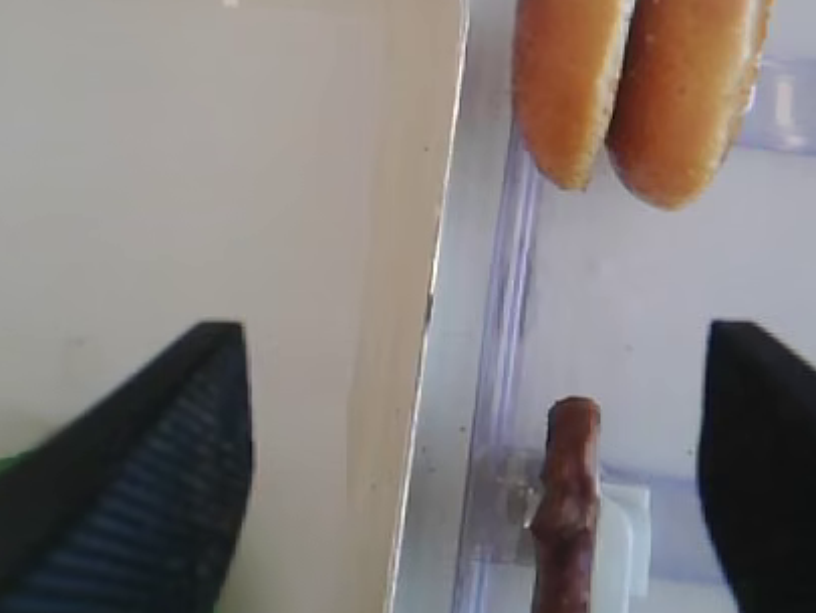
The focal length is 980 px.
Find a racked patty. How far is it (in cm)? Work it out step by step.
Location: (563, 559)
Edge pixels: (537, 547), (595, 551)
Apparent size = √((595 − 537)² + (551 − 547)²) = 58 px
Real size ≈ 1.5 cm
Distance from the camera = focal length × real size / apparent size = 980 × 1.5 / 58 = 25.3 cm
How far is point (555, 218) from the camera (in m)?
0.35
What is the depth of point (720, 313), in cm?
34.2
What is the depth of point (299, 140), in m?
0.36
